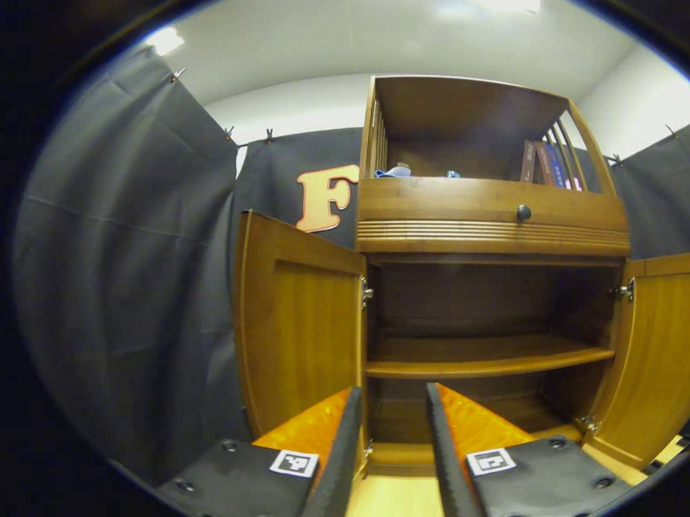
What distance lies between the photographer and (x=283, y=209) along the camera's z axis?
1035 millimetres

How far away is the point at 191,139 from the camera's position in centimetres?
74.8

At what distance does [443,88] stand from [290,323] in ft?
2.585

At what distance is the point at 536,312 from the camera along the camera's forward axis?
0.619 meters

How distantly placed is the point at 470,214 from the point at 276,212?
2.762 feet

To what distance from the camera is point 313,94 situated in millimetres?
1758

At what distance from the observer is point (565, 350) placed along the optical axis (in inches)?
14.17

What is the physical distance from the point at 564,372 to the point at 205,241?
51.35 inches

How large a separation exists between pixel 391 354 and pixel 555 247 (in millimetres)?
418

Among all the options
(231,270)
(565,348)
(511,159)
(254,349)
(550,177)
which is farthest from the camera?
(231,270)

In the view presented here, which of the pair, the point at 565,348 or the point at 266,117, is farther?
the point at 266,117

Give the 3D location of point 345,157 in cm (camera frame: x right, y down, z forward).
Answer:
(-1.1, -49.6, 102.6)

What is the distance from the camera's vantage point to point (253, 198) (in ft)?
3.532

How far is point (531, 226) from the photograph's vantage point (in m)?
0.342

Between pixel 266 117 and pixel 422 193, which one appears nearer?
pixel 422 193

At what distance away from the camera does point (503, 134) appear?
65.9cm

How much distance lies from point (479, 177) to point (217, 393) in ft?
4.350

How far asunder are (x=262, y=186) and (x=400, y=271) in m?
0.774

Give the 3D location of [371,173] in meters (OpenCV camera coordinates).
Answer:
(0.052, -0.213, 0.530)

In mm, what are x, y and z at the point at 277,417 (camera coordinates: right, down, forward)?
(-61, 144, 166)

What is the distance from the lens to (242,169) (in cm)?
113.3

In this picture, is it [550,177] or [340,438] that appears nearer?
[340,438]

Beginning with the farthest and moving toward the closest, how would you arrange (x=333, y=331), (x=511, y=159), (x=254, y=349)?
(x=511, y=159) → (x=333, y=331) → (x=254, y=349)
